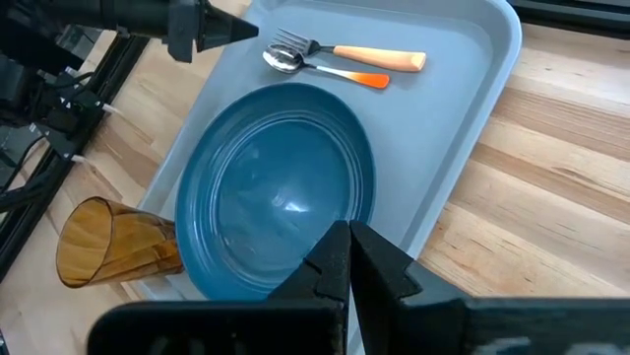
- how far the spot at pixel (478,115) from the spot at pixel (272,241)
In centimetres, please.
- 23.9 cm
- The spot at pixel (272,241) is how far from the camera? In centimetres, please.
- 35.1 cm
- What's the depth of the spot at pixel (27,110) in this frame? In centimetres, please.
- 50.1 cm
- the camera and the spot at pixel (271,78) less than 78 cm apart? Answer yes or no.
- yes
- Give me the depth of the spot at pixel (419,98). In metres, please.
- 0.323 m
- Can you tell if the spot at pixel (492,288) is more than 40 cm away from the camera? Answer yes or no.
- no
